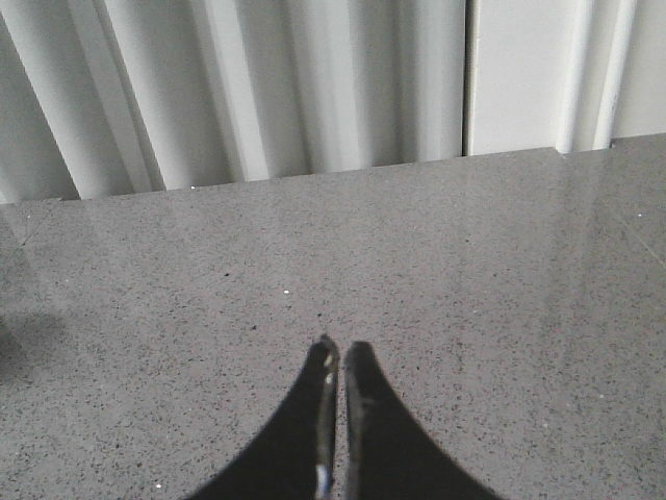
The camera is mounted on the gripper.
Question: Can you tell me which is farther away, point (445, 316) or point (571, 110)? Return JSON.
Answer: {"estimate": "point (571, 110)"}

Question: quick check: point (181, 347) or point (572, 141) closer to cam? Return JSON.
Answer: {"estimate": "point (181, 347)"}

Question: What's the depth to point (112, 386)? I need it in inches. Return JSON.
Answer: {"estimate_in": 16.4}

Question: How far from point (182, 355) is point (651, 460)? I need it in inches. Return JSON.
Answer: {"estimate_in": 13.8}

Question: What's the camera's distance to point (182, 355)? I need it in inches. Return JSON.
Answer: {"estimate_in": 17.3}

